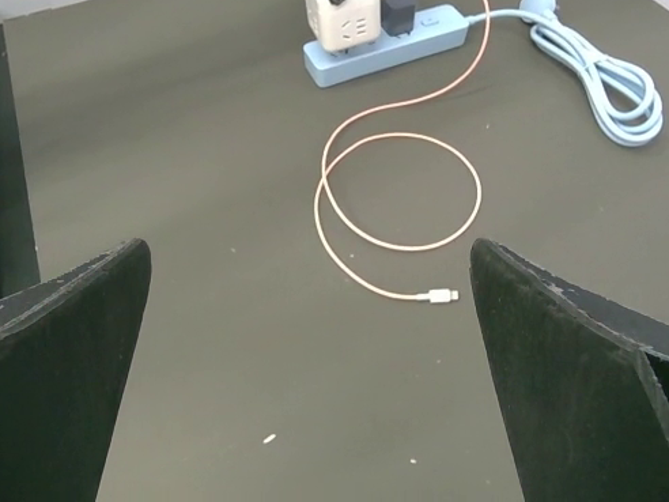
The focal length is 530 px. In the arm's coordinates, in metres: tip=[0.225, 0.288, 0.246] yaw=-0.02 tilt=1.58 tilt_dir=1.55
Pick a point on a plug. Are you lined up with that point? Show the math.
Plug: at (348, 25)
Where the gripper would land, going straight down: (311, 458)
Error right in the picture ≈ 0.030 m
Error up in the picture ≈ 0.324 m
Picture right, in the arm's axes = (cos(yaw), sin(yaw)) = (cos(-0.02), sin(-0.02)) = (1.000, -0.020)
Picture up, in the arm's axes = (-sin(yaw), cos(yaw)) = (0.020, 1.000)
Move = error right * picture right + error up * picture up = 0.030 * (1.000, -0.020) + 0.324 * (0.020, 1.000) = (0.036, 0.323) m
Target = tip + move = (0.225, 0.288) + (0.036, 0.323) = (0.261, 0.611) m
Distance to move = sqrt(0.036^2 + 0.323^2) = 0.325 m
Lined up (within 0.02 m)? 0.325 >= 0.02, so no
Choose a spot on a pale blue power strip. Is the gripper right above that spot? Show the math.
Pale blue power strip: at (439, 31)
Where the gripper would land, going straight down: (311, 458)
Error right in the picture ≈ 0.127 m
Error up in the picture ≈ 0.386 m
Picture right, in the arm's axes = (cos(yaw), sin(yaw)) = (cos(-0.02), sin(-0.02)) = (1.000, -0.020)
Picture up, in the arm's axes = (-sin(yaw), cos(yaw)) = (0.020, 1.000)
Move = error right * picture right + error up * picture up = 0.127 * (1.000, -0.020) + 0.386 * (0.020, 1.000) = (0.135, 0.383) m
Target = tip + move = (0.225, 0.288) + (0.135, 0.383) = (0.360, 0.671) m
Distance to move = sqrt(0.135^2 + 0.383^2) = 0.406 m
Lined up (within 0.02 m)? 0.406 >= 0.02, so no
